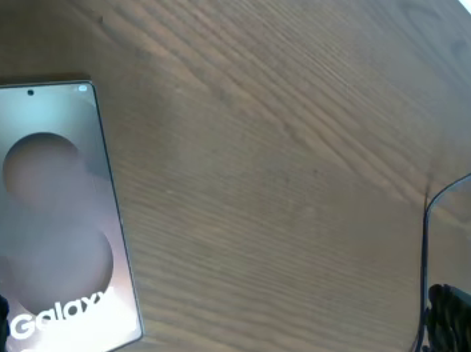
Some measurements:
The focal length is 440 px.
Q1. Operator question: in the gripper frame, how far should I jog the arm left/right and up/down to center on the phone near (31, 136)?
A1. left by 106 mm; down by 24 mm

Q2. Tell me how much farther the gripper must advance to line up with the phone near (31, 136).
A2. 149 mm

